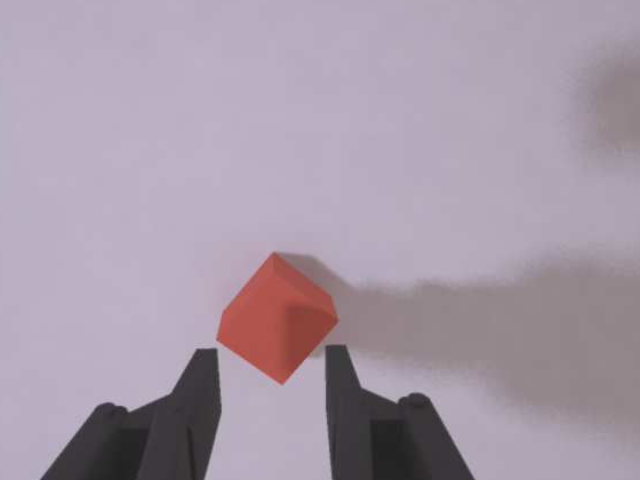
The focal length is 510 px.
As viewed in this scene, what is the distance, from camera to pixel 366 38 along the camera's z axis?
0.200 meters

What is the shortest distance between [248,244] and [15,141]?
99mm

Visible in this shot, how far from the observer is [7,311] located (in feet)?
0.704

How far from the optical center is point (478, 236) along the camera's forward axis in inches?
8.87

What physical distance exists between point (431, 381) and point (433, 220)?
0.079 m

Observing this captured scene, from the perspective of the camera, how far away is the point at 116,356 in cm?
22.4

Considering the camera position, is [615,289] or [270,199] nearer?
[270,199]

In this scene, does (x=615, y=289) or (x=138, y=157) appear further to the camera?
(x=615, y=289)

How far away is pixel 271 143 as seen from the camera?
0.207m

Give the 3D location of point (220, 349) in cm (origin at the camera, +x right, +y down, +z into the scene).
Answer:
(-4.5, 4.9, 22.8)

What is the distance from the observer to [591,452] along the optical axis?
0.262m

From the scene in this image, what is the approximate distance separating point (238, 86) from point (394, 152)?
0.069 metres

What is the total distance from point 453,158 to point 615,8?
88mm

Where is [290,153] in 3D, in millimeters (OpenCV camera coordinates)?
(-12, -36, 209)

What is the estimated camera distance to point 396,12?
198 millimetres

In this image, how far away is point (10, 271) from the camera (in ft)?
0.690
